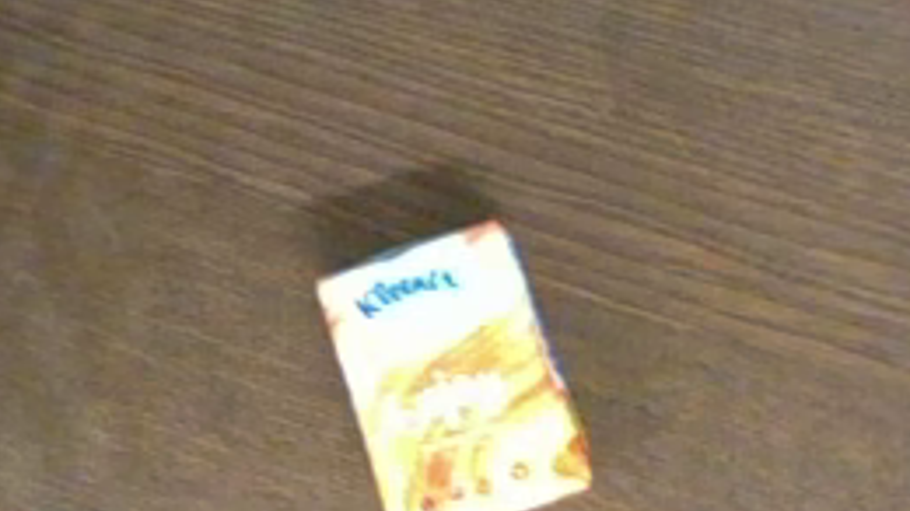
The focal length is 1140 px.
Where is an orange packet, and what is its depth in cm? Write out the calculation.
Position in the image: (456, 386)
Edge pixels: (355, 412), (549, 353)
Size in the image = √((549 - 355)² + (412 - 353)²) = 203 px
Physical size ≈ 5.3 cm
Depth = focal length · physical size / size in the image = 1140 · 5.3 / 203 = 29.8 cm
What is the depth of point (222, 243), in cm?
34.2
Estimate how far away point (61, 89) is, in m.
0.356
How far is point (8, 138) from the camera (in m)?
0.358
